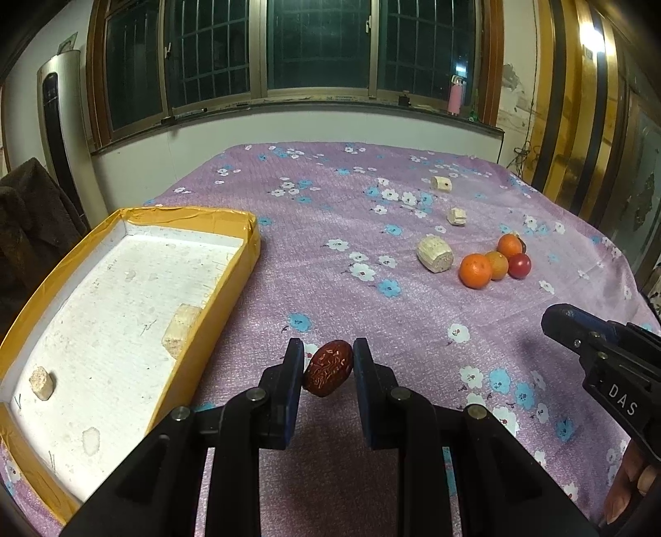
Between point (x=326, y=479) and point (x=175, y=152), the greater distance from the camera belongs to point (x=175, y=152).
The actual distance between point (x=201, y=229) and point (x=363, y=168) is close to 0.337 meters.
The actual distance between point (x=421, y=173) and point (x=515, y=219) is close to 0.212 meters.
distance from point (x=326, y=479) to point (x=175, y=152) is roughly 1.613 meters
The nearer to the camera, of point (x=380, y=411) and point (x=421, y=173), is point (x=380, y=411).
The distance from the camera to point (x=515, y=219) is 0.319 meters.
